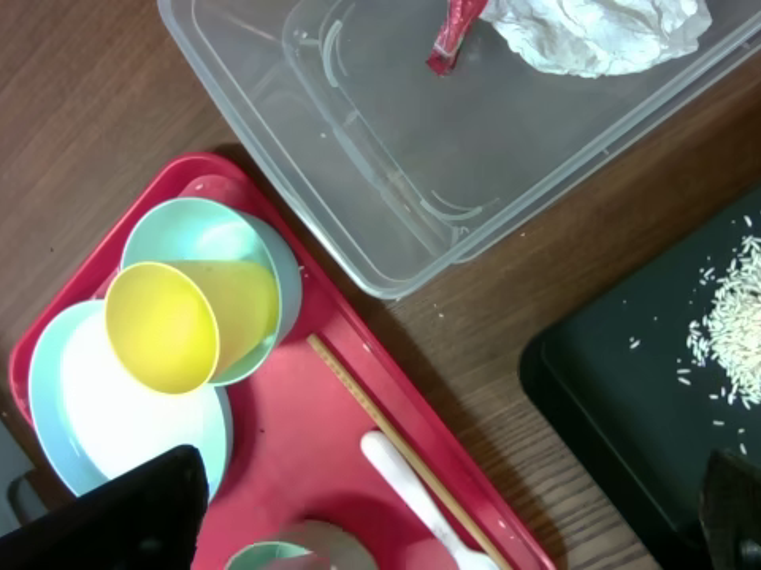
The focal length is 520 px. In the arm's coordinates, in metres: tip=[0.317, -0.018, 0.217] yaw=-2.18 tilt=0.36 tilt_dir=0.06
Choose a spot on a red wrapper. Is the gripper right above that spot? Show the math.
Red wrapper: pixel (457, 32)
Going straight down, the gripper lands at: (539, 287)
Error right in the image ≈ -0.047 m
Error up in the image ≈ 0.145 m
Image right, in the arm's axes = (cos(yaw), sin(yaw)) = (cos(-2.18), sin(-2.18)) = (-0.572, -0.820)
Image up, in the arm's axes = (-sin(yaw), cos(yaw)) = (0.820, -0.572)
Move = error right · image right + error up · image up = -0.047 · (-0.572, -0.820) + 0.145 · (0.820, -0.572) = (0.146, -0.044) m
New position = tip + move = (0.317, -0.018) + (0.146, -0.044) = (0.463, -0.062) m
Length of the move = √(0.146² + (-0.044)²) = 0.152 m
Lined up (within 0.02 m)? 0.152 ≥ 0.02, so no
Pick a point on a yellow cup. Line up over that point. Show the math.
Yellow cup: pixel (160, 325)
Going straight down, the gripper lands at: (539, 287)
Error right in the image ≈ -0.210 m
Error up in the image ≈ -0.020 m
Image right, in the arm's axes = (cos(yaw), sin(yaw)) = (cos(-2.18), sin(-2.18)) = (-0.572, -0.820)
Image up, in the arm's axes = (-sin(yaw), cos(yaw)) = (0.820, -0.572)
Move = error right · image right + error up · image up = -0.210 · (-0.572, -0.820) + (-0.020) · (0.820, -0.572) = (0.104, 0.184) m
New position = tip + move = (0.317, -0.018) + (0.104, 0.184) = (0.421, 0.166) m
Length of the move = √(0.104² + 0.184²) = 0.211 m
Already lined up (within 0.02 m)? 0.211 ≥ 0.02, so no
